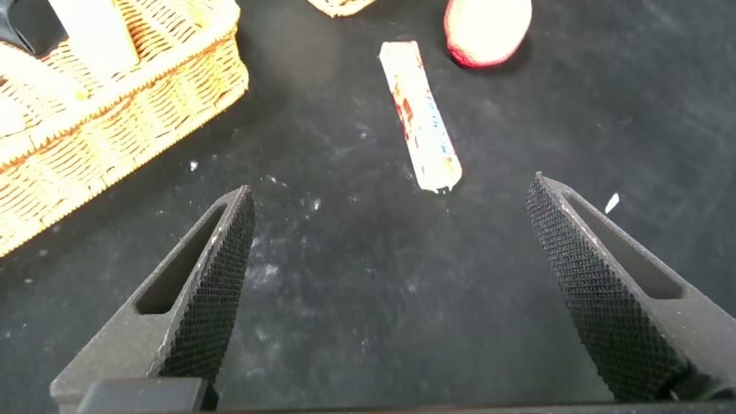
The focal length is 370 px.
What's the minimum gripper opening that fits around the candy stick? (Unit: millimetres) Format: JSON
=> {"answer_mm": 28}
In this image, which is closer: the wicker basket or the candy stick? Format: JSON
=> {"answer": "wicker basket"}
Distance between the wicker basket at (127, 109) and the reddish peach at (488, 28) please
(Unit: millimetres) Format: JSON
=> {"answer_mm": 259}
